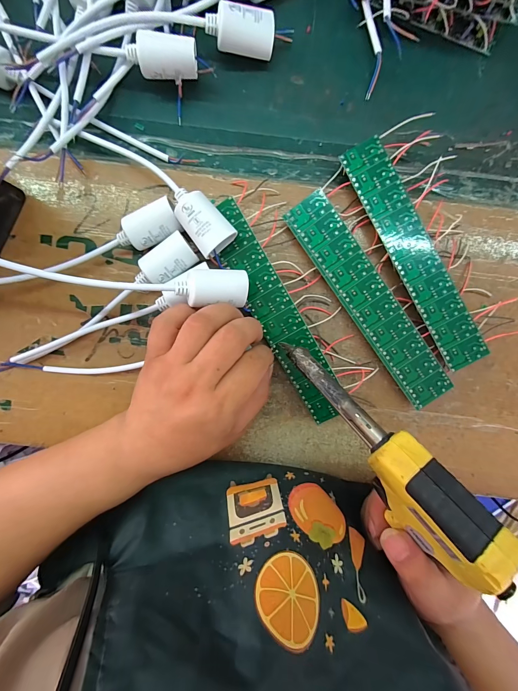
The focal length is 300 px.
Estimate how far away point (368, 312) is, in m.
0.252
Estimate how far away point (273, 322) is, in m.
0.249
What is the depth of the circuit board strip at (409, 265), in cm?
25.5
